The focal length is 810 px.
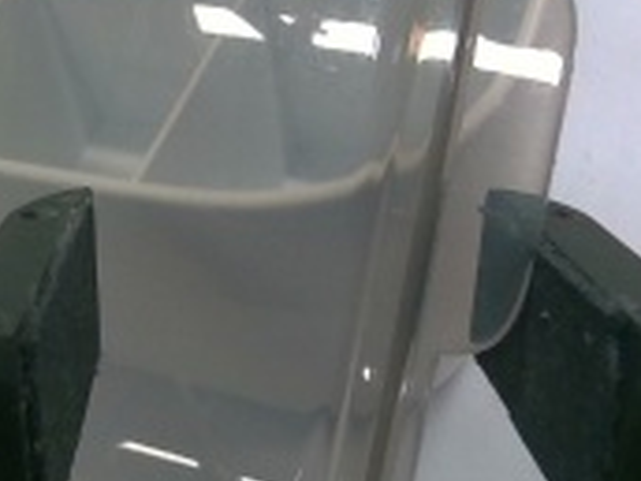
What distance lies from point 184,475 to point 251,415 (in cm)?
1.8

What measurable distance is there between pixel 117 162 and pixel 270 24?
69 mm

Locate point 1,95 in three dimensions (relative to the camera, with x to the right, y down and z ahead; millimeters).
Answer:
(-78, -36, 191)

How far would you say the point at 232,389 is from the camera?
16.3cm

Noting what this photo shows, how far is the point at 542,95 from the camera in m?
0.09

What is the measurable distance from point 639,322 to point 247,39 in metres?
0.12

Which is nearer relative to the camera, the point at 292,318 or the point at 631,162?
the point at 292,318

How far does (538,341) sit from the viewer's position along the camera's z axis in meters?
0.09

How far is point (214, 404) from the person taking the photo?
17.2cm

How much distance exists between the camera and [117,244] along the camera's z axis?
0.10 meters

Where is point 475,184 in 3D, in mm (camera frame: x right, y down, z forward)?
(17, -6, 91)

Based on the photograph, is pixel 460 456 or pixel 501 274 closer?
pixel 501 274

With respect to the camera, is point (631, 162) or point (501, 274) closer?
point (501, 274)

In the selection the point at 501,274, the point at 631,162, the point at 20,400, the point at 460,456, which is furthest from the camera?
the point at 631,162

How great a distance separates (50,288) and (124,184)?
0.02 metres

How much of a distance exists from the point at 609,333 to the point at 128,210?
5.2 centimetres

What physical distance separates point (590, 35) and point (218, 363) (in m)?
0.14

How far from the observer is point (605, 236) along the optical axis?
0.302ft

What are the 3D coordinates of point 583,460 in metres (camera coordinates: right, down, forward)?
(0.025, 0.021, 0.082)

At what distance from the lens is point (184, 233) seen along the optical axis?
96 mm

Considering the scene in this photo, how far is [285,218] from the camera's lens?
0.314 feet

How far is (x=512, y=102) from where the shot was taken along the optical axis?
0.300ft

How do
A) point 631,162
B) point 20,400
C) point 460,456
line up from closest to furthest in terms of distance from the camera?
point 20,400 < point 460,456 < point 631,162
